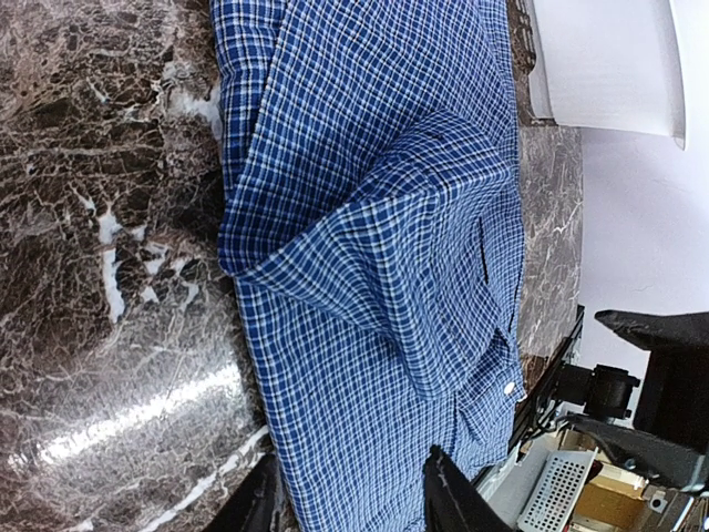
1. So how far away from us is the point at (521,51) in this picture? In cm, please.
32.7 cm
2. Which is more close to camera, the point at (325,302) or the point at (485,399)?
the point at (325,302)
3. Depth of the point at (223,452) from the viewer? In cm, please.
15.6 cm
4. How much larger is the depth of the point at (633,133) than that of the point at (78,96)? In cm, please.
41.4 cm
